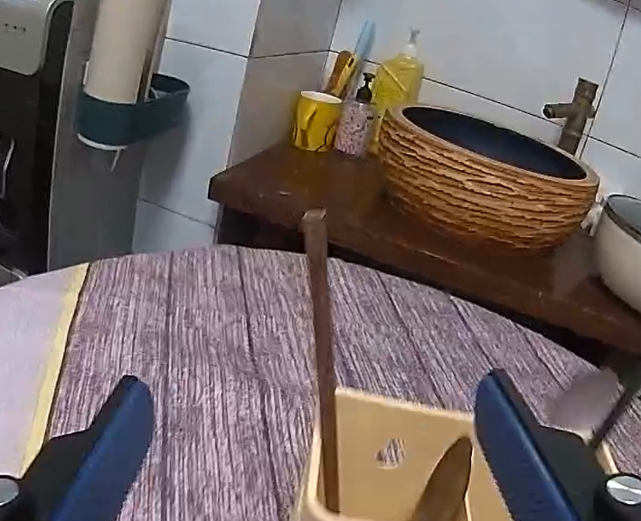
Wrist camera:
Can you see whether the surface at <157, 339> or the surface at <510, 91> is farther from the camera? Probably the surface at <510, 91>.
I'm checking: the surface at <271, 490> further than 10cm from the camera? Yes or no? Yes.
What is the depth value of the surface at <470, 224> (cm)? Roughly 78.2cm from the viewpoint.
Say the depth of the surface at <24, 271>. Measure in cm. Looks like 76.0cm.
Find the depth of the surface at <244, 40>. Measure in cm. That's 80.1cm.
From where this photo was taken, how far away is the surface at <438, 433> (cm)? 23.6cm.
